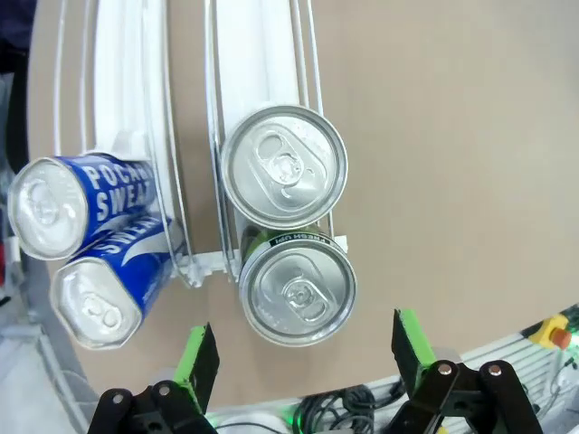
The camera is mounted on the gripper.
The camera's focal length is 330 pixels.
Along the camera's viewing axis, the black can at <297, 287> is 14.4 centimeters out.
Between the surface at <427, 85> and the surface at <540, 360>, the one that lies farther from the camera is the surface at <540, 360>.
Of the surface at <73, 144> and the surface at <60, 383>, the one nearer the lens is the surface at <73, 144>.
Straight-line distance, the black can at <297, 287> to the surface at <60, 383>: 170.0 centimeters.
The distance from the camera to the surface at <347, 203> is 29.3 centimeters.
In the real scene, the surface at <540, 360> and the surface at <347, 203> are separated by 69.3 centimeters, point to point.
The z-distance from the camera to the surface at <216, 316> is 29.6 centimeters.
The surface at <427, 85> and the surface at <216, 316> sit about 30.2 centimeters from each other.
